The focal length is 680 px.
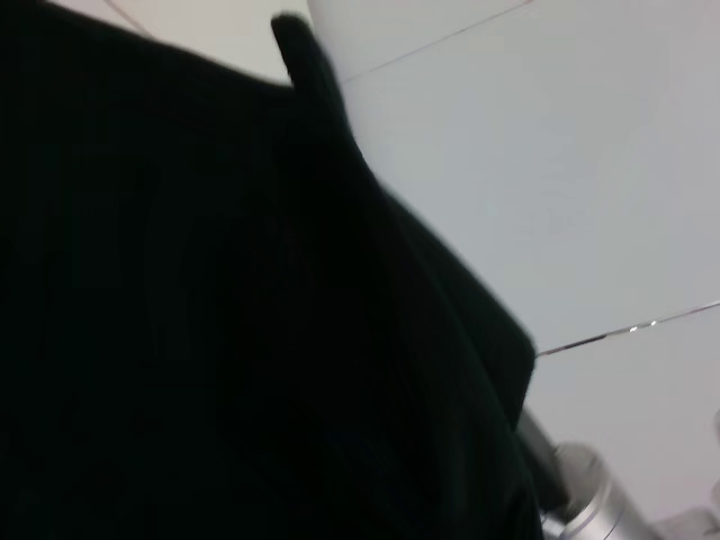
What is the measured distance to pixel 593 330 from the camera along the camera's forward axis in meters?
0.68

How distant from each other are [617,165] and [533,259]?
12.3 cm

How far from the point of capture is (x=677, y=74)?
0.69 meters

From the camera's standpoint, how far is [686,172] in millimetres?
673

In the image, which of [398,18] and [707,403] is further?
[398,18]

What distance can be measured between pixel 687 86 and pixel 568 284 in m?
0.23

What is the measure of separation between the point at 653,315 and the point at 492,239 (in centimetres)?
17.2

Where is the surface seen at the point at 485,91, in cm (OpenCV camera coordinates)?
(14.4, -19.8, 74.5)

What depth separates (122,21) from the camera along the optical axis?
356 millimetres

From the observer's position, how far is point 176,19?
0.42 metres

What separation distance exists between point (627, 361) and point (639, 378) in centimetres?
1.9

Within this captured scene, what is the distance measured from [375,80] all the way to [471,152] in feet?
0.47

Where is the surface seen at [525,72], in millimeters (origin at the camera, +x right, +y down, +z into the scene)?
(184, -215, 733)

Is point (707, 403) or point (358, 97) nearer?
point (707, 403)

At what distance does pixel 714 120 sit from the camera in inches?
26.39

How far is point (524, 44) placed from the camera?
0.74 meters

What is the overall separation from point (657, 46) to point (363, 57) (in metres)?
0.31

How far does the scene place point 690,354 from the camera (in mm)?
654

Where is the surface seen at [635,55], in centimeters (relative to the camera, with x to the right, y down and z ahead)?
(28.6, -22.2, 70.0)

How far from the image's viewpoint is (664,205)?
0.68 m
